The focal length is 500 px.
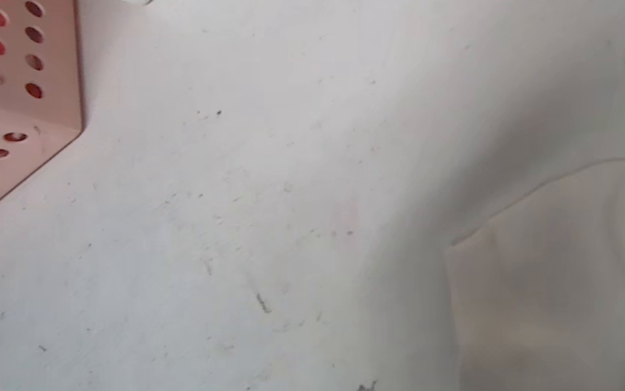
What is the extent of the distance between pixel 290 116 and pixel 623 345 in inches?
5.17

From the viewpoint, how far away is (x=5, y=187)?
0.977ft

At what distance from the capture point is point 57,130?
0.870 feet

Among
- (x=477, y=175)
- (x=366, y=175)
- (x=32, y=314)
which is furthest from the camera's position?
(x=32, y=314)

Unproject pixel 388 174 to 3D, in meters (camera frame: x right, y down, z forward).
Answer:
(0.026, -0.006, 0.158)

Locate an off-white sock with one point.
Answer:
(603, 316)

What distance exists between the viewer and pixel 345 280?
16.3cm

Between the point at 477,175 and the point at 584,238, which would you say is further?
the point at 477,175

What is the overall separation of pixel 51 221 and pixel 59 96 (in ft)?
0.19

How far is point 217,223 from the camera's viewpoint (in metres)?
0.20

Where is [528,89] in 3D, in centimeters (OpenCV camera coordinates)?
(6.3, -2.8, 13.2)

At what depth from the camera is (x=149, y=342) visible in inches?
8.55

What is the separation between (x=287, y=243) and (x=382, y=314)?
0.147 feet

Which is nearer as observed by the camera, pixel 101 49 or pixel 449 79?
pixel 449 79

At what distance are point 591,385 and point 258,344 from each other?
110 millimetres

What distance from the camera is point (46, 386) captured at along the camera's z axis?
0.835 feet

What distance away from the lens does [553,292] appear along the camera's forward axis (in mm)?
120

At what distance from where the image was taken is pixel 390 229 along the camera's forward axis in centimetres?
15.5
